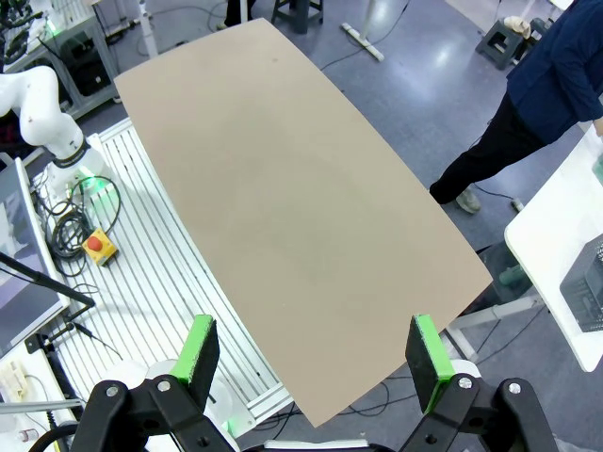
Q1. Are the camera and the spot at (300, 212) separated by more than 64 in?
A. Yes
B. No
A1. B. No

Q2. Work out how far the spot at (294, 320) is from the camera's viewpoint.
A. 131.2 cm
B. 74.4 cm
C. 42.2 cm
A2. B. 74.4 cm

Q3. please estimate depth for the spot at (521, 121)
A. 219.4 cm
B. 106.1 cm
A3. B. 106.1 cm

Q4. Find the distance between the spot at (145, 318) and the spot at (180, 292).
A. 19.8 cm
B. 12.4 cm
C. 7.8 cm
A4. B. 12.4 cm

